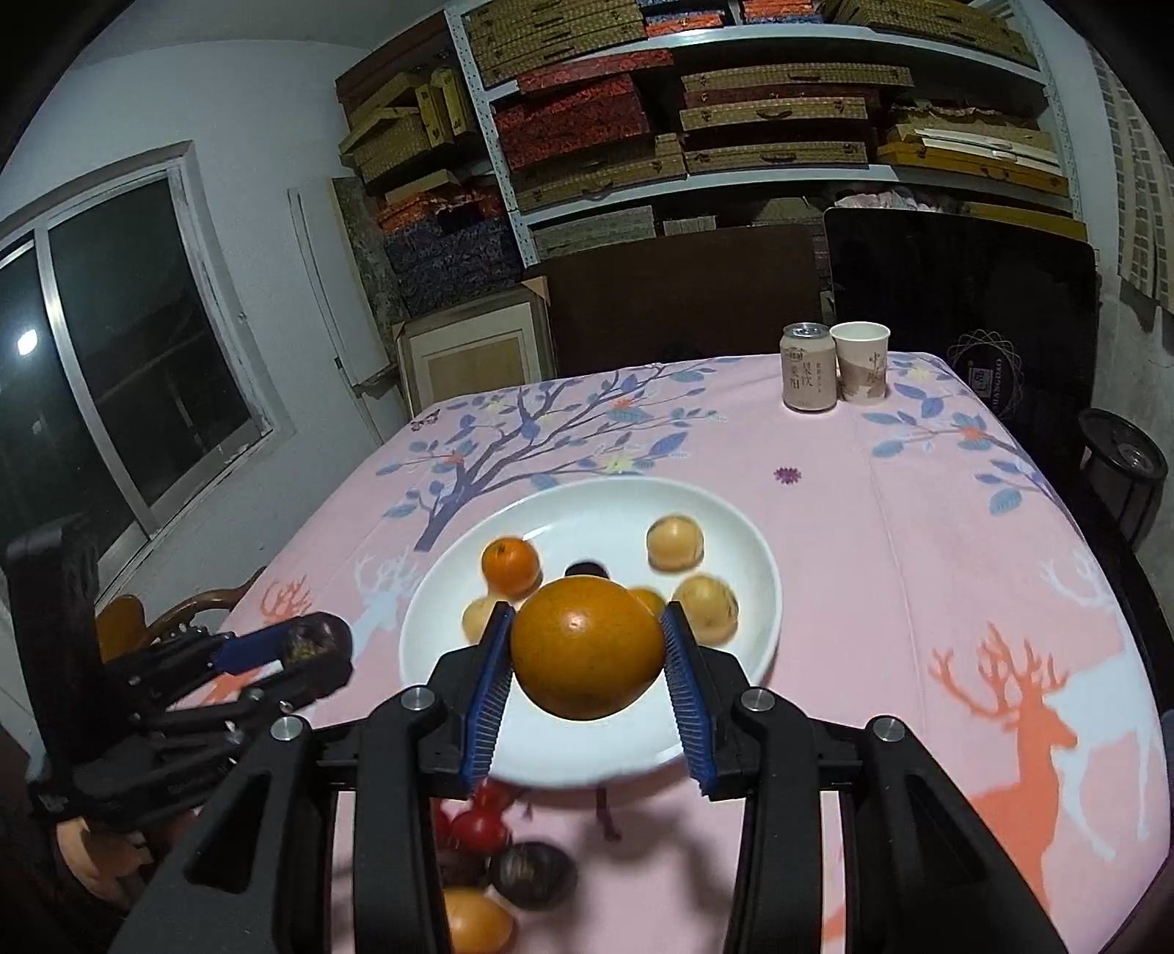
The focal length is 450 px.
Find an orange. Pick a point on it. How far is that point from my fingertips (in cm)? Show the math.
Where the fingertips would meet: at (593, 625), depth ≈ 12.9 cm
Orange: at (588, 646), depth ≈ 9.7 cm
Ahead = object depth − fingertip depth = 9.7 − 12.9 = -3.2 cm
Right of the fingertips ≈ -0.2 cm
Down from the fingertips ≈ -0.4 cm
Distance = √(ahead² + right² + down²) = √((-3.2)² + (-0.2)² + (-0.4)²) = 3.2 cm
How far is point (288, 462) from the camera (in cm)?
126.1
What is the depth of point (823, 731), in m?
0.069
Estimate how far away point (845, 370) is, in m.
0.434
